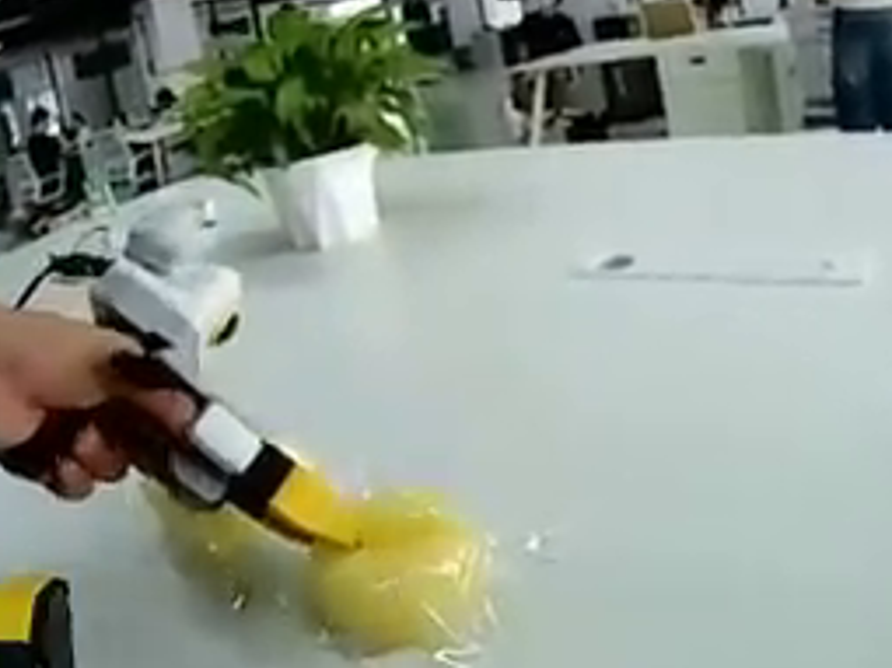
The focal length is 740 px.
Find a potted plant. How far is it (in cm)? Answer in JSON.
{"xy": [292, 110], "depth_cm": 89.1}
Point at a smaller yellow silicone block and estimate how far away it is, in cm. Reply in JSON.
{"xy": [393, 592], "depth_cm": 29.5}
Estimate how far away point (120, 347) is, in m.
0.322
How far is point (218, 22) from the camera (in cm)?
539.4
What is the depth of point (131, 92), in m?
5.503
